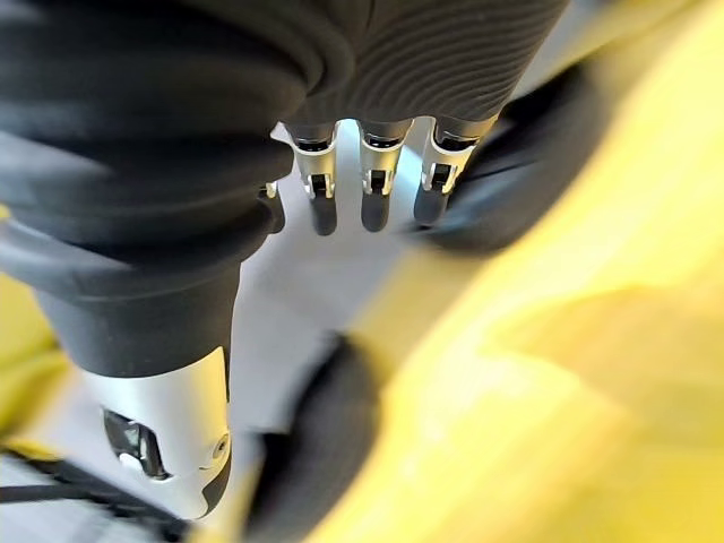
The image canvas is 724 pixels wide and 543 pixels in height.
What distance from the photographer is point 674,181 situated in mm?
194

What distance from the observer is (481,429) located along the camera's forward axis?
0.185 meters

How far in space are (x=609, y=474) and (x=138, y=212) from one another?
0.196 meters

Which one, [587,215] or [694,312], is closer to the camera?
[694,312]

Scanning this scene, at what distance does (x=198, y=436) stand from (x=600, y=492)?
166 millimetres

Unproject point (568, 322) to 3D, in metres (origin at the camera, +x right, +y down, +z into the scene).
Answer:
(0.118, 0.018, 0.189)

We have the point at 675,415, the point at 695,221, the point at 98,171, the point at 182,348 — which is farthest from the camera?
the point at 695,221

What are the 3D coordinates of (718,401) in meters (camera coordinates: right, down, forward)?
(0.155, 0.046, 0.145)

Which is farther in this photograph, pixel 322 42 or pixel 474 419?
pixel 474 419

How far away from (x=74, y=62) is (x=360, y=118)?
5.6 cm

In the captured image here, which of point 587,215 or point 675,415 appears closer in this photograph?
point 675,415

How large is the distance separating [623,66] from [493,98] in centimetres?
25.7

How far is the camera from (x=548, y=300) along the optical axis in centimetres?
20.1

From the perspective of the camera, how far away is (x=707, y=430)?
143 millimetres

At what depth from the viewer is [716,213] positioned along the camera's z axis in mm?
176

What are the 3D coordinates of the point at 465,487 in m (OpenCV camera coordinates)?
(0.059, 0.097, 0.176)

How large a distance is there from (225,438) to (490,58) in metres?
0.101

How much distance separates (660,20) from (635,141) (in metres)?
0.111

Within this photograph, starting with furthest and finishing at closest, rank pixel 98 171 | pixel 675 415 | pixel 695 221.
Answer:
pixel 695 221 → pixel 675 415 → pixel 98 171

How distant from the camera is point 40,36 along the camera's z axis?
3.5cm

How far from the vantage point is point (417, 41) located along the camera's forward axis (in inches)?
2.44

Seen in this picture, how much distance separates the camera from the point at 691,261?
0.173 meters

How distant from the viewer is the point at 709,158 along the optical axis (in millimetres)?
190
